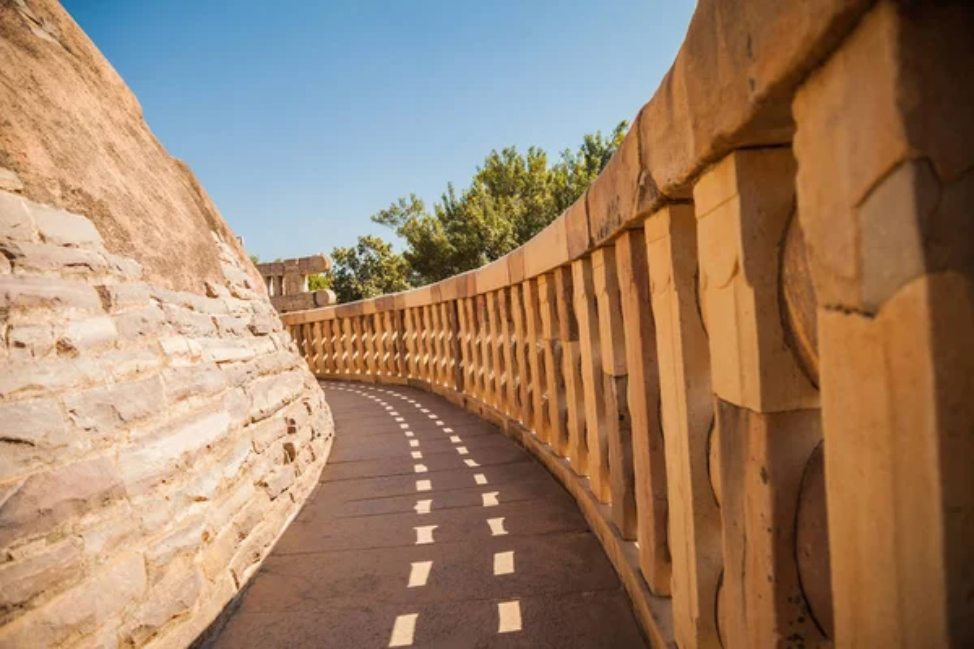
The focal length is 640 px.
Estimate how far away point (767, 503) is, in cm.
150.0
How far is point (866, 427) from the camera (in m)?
1.187
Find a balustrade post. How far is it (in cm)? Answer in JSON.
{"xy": [687, 425], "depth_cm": 189.7}
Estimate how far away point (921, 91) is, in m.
1.090
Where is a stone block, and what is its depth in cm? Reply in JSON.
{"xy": [749, 279], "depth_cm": 149.9}
